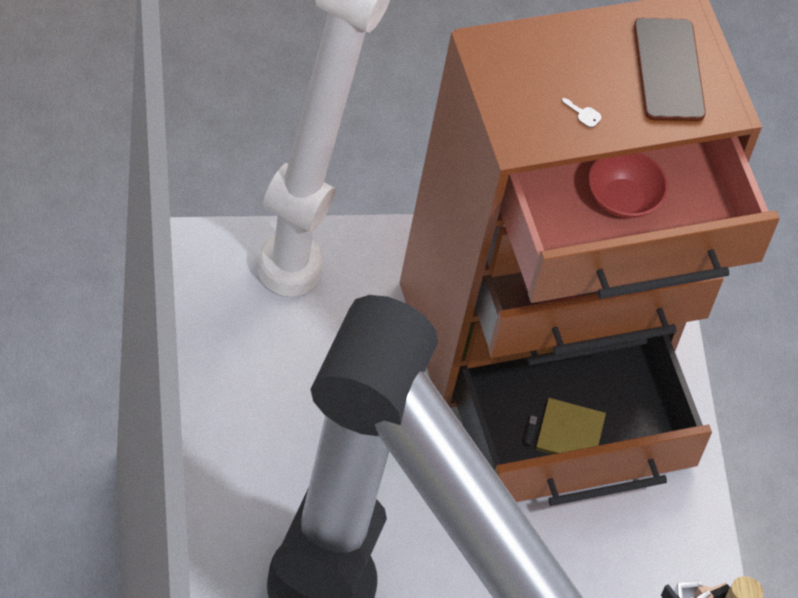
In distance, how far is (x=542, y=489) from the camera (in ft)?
10.790

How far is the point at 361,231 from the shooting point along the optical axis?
138.21 inches

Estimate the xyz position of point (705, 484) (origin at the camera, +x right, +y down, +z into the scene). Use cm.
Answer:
(39.3, 23.8, 336.0)

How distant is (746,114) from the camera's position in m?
3.008

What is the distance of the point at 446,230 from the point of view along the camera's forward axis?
3196mm

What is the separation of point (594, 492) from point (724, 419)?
3.241 ft

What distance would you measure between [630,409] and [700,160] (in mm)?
432

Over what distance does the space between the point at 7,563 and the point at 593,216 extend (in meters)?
1.309

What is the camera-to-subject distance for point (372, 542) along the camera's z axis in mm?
3102

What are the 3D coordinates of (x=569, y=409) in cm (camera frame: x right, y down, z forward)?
(21.9, 14.2, 337.1)

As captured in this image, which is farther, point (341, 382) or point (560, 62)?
point (560, 62)

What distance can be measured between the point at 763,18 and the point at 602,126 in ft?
5.812

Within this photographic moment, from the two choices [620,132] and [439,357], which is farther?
[439,357]

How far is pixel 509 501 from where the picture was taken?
2.754m

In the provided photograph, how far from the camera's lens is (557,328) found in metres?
3.137

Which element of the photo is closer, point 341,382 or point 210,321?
point 341,382

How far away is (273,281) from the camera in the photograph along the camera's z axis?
134.63 inches
